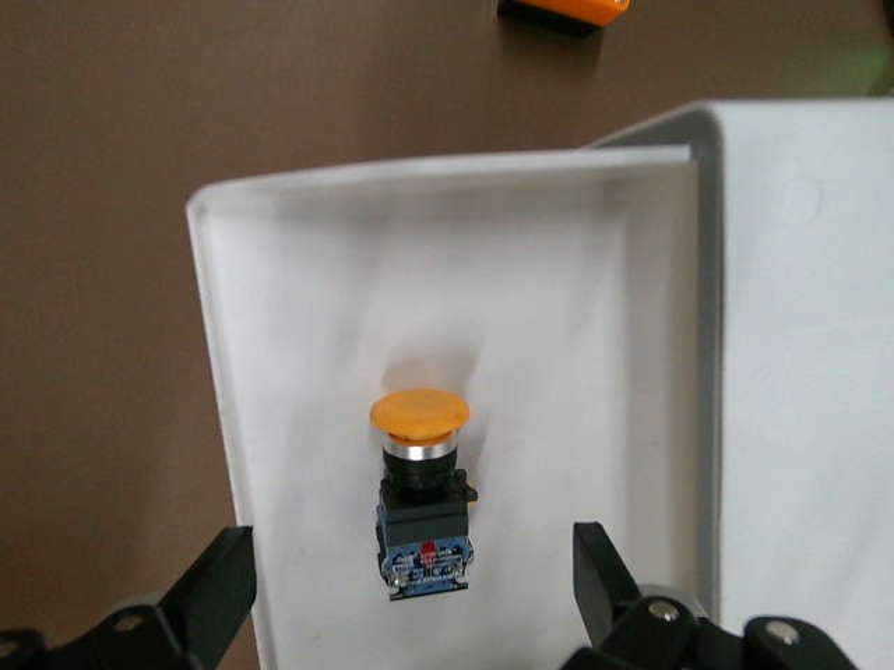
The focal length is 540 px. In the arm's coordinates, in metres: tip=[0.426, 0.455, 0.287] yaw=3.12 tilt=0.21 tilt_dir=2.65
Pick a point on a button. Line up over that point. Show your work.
Button: pixel (419, 482)
Spot straight below the gripper: (397, 463)
Offset right in the image ~ 0.009 m
Offset up in the image ~ -0.009 m
Image right, in the arm's axes = (cos(yaw), sin(yaw)) = (cos(3.12), sin(3.12)) = (-1.000, 0.022)
Image up, in the arm's axes = (-sin(yaw), cos(yaw)) = (-0.022, -1.000)
Move = offset right * image right + offset up * image up = 0.009 * (-1.000, 0.022) + (-0.009) * (-0.022, -1.000) = (-0.009, 0.009) m
Target = tip + move = (0.426, 0.455) + (-0.009, 0.009) = (0.417, 0.464) m
Length of the move = sqrt((-0.009)**2 + 0.009**2) = 0.013 m
Lined up before moving (within 0.02 m)? 0.013 < 0.02, so yes
